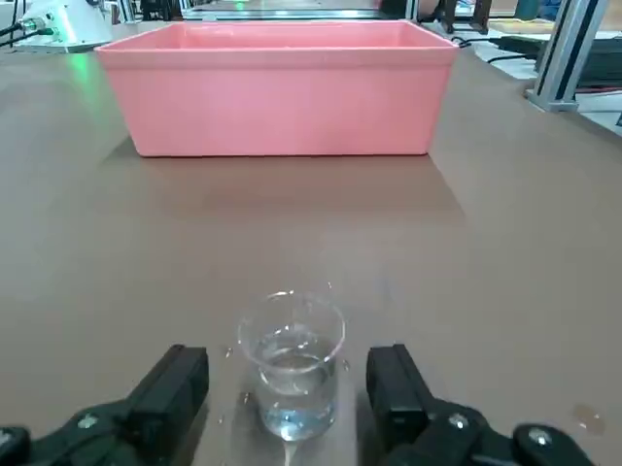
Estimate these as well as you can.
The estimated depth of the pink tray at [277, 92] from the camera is 340 millimeters.
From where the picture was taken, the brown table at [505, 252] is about 253 millimeters away.
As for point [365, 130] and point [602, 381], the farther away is point [365, 130].
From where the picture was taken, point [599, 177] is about 348 millimeters away.
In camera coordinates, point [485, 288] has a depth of 224 millimeters.
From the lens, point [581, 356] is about 184 millimeters away.
